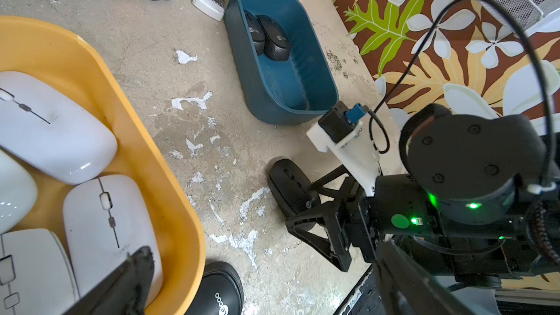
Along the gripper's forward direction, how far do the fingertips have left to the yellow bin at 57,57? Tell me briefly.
About 0.149 m.
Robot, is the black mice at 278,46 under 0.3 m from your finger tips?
No.
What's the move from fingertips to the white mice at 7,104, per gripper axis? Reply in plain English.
About 0.206 m to the left, 0.021 m up and 0.107 m forward.
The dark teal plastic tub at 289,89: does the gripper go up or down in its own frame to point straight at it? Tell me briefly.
You'd move down.
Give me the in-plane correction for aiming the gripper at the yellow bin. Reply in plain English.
0.190 m to the left and 0.047 m up to line up with the yellow bin.
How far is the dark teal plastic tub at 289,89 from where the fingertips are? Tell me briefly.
My estimate: 0.360 m.
